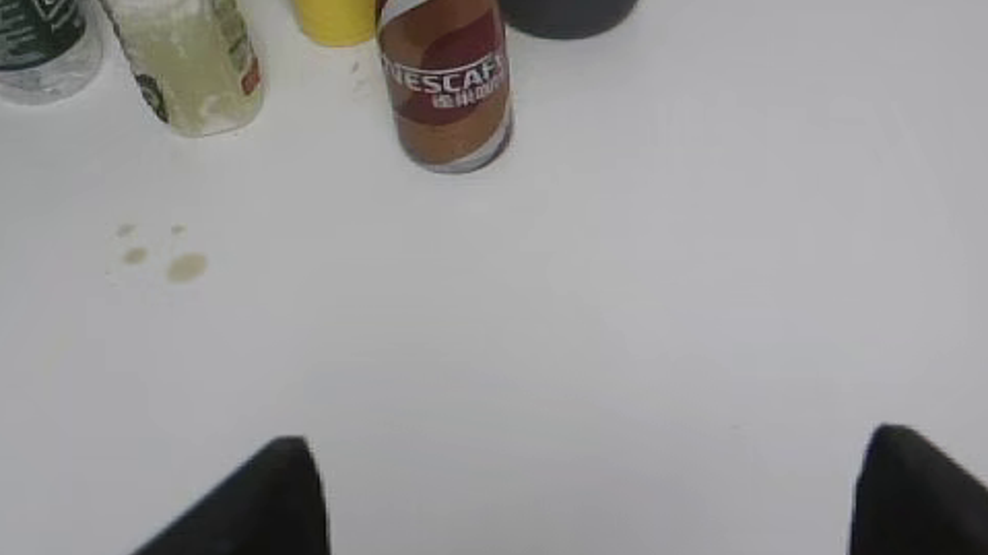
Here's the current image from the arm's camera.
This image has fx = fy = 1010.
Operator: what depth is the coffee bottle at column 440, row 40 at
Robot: approximately 0.418m
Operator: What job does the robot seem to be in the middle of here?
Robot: Unclear; perhaps wiping stains or picking up a bottle
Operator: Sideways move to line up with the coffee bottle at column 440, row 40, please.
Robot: left: 0.057m
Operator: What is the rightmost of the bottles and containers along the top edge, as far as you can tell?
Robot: A dark, round-bottomed object, mostly cut off
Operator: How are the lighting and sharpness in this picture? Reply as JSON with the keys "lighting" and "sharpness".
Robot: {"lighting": "even and fairly soft", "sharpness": "somewhat blurry"}
